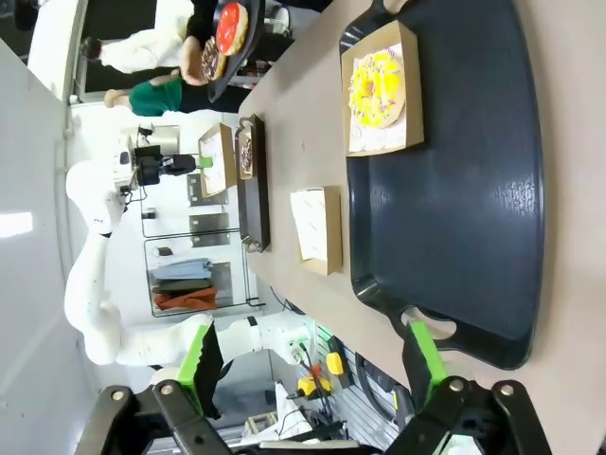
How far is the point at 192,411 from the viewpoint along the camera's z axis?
0.081 meters

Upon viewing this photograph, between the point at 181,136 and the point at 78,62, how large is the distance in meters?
1.878

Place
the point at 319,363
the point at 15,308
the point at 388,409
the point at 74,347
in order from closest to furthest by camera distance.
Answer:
the point at 388,409 → the point at 319,363 → the point at 15,308 → the point at 74,347

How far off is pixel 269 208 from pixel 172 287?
3.708 metres

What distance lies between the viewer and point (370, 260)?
0.462 m

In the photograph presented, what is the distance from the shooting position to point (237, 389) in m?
4.238

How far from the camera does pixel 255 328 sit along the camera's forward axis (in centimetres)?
105.0

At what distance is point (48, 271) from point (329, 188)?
12.579ft

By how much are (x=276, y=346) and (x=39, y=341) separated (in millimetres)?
3016

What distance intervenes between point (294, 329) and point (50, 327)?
130.43 inches

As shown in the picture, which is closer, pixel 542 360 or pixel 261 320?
pixel 542 360

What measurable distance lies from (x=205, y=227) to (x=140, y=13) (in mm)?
2979

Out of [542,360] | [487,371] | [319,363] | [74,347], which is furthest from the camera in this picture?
[74,347]

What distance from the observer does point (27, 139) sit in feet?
8.279

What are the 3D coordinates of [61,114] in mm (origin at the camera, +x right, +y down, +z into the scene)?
(-3134, -1539, 3384)

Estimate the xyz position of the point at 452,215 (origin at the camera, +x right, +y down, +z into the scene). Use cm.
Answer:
(14.4, -2.0, 32.2)

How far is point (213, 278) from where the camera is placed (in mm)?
4307

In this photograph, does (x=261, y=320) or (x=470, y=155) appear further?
(x=261, y=320)

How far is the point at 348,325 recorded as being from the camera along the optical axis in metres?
0.547

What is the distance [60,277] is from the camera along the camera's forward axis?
3333 millimetres

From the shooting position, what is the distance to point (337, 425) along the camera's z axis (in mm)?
757

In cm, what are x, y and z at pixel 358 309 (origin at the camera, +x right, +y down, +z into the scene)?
(7.8, 11.4, 51.6)

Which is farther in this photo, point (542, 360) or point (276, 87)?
point (276, 87)
